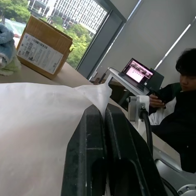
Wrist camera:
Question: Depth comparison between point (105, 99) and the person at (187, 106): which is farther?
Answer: the person at (187, 106)

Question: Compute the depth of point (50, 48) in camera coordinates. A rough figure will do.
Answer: 46 cm

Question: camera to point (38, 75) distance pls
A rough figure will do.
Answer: 49 cm

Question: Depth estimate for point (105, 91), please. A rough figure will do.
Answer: 10 cm

